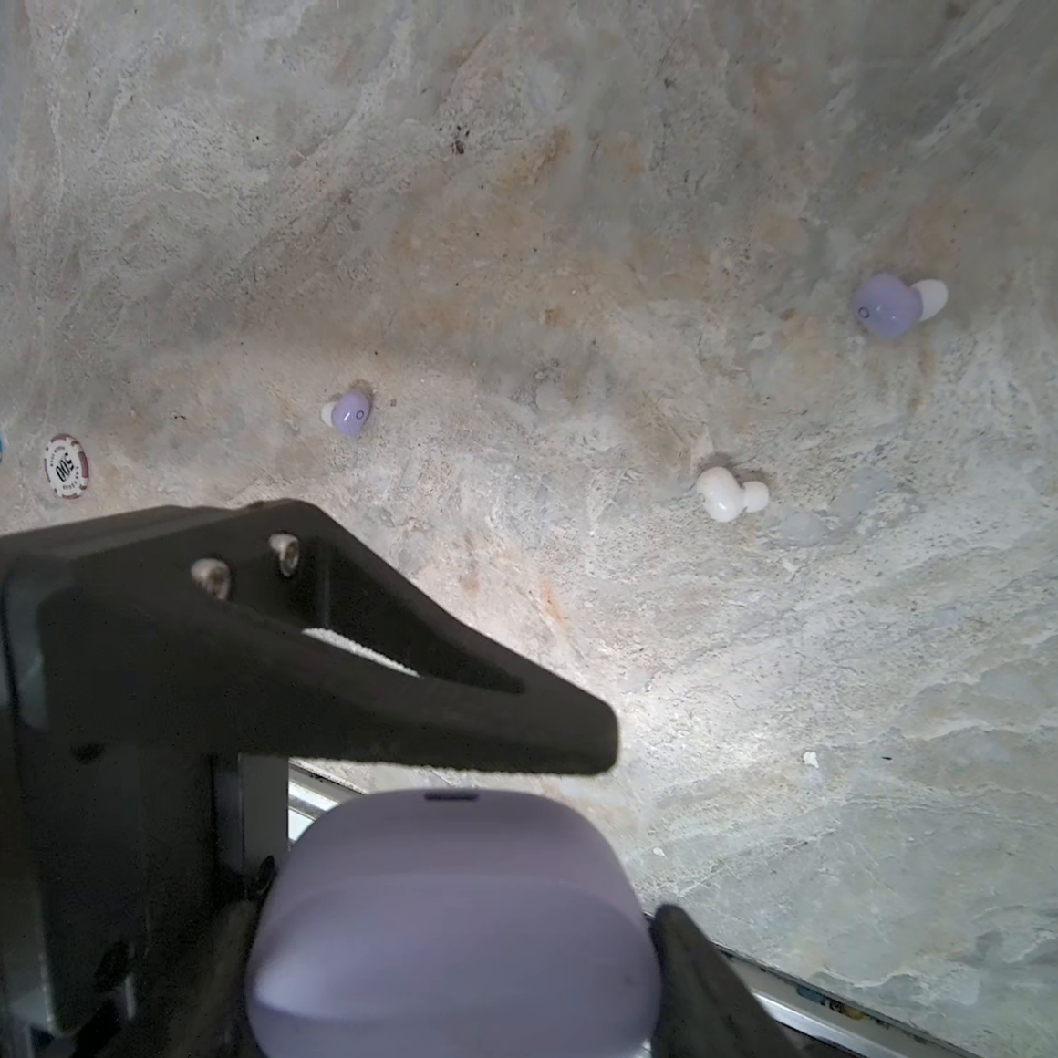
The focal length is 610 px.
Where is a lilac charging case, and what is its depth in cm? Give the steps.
Pixel: (450, 854)
Edges: (254, 942), (651, 942)
Apparent size = 651 - 254 = 397 px
True size ≈ 5.4 cm
Depth = focal length * true size / apparent size = 610 * 5.4 / 397 = 8.3 cm
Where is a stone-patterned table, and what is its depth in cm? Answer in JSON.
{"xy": [543, 190], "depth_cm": 26.6}
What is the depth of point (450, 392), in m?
0.301
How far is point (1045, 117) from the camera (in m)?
0.200
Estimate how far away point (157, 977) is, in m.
0.109
